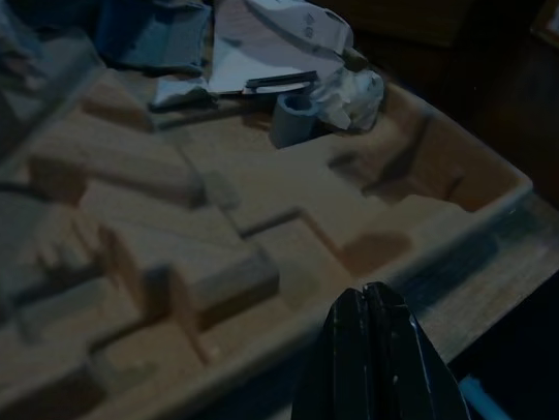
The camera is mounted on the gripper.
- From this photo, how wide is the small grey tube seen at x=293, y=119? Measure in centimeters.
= 2.7
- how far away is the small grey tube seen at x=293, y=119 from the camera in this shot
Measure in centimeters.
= 26.5
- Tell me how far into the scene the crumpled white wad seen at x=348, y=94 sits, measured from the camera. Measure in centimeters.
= 27.6
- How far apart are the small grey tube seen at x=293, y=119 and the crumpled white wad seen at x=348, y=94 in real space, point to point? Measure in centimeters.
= 4.2
